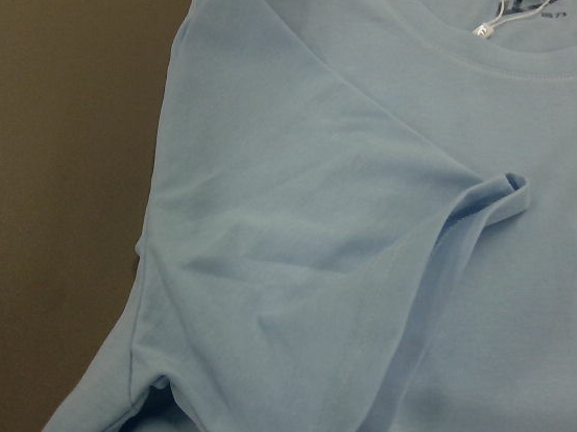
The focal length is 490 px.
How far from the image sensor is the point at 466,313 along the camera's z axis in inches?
8.30

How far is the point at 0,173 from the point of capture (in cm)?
26.3

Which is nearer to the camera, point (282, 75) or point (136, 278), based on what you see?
point (136, 278)

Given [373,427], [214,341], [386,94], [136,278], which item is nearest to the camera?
[373,427]

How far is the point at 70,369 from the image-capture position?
0.214m

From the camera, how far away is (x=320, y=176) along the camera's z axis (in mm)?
246

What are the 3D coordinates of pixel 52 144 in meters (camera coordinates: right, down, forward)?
(-0.132, -0.040, 0.270)

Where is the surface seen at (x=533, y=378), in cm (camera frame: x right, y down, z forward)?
(10.0, 6.6, 19.7)

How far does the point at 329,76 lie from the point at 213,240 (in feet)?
0.382

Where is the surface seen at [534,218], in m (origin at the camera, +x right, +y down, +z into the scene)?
(0.116, 0.001, 0.230)

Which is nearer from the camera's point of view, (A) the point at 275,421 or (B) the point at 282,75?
(A) the point at 275,421

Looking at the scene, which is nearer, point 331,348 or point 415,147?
point 331,348

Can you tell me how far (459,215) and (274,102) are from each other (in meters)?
0.116

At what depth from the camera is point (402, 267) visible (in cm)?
20.3

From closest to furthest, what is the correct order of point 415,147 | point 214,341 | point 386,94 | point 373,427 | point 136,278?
point 373,427 → point 214,341 → point 136,278 → point 415,147 → point 386,94

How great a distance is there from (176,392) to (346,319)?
0.074 metres

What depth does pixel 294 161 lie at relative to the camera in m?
0.252

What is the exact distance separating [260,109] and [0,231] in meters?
0.150

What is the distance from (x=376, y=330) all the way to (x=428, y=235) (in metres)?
0.048

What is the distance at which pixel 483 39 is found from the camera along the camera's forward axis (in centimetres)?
28.1

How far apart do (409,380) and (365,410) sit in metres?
0.028

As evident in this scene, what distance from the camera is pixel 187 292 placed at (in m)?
0.216

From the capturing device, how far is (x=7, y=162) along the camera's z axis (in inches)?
10.49
